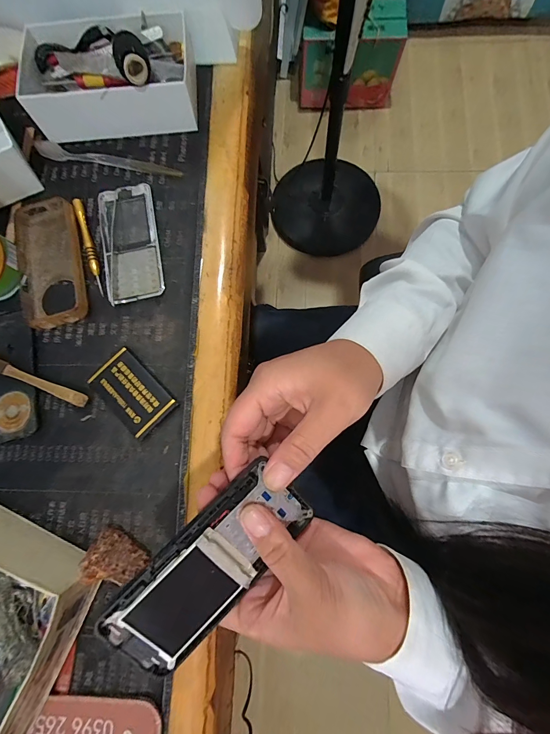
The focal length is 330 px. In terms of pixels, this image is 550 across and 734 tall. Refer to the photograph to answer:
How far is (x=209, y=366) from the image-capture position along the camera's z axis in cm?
31.9

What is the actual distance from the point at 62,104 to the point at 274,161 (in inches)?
40.74

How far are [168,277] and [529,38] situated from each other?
5.903 ft

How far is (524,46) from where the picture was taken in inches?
48.89

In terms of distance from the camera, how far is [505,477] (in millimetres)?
202

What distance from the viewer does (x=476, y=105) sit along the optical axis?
4.015ft

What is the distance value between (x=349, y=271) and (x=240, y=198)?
0.834m

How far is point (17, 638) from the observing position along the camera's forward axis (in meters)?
0.243

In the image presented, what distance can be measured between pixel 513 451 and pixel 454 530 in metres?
0.065

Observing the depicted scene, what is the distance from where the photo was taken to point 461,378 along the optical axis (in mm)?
231

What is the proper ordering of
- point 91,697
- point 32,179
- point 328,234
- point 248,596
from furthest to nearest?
point 328,234 → point 32,179 → point 91,697 → point 248,596

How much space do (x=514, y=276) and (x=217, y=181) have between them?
29.7cm

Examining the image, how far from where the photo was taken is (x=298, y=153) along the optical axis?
122.1 centimetres

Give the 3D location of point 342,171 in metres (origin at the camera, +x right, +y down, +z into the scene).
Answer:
(0.235, -0.678, 1.151)

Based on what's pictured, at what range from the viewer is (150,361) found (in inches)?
12.60

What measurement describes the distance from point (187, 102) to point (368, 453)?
415 millimetres

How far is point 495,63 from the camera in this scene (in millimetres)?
1233

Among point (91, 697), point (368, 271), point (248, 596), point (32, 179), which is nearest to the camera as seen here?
point (248, 596)

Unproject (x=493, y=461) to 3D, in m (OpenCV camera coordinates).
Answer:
(0.137, 0.059, 0.208)

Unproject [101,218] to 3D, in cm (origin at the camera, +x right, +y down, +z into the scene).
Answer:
(-18.3, -15.6, 35.0)

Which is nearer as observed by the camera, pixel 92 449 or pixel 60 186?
pixel 92 449

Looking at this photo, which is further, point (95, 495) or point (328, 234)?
point (328, 234)

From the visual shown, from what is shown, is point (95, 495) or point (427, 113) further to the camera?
point (427, 113)
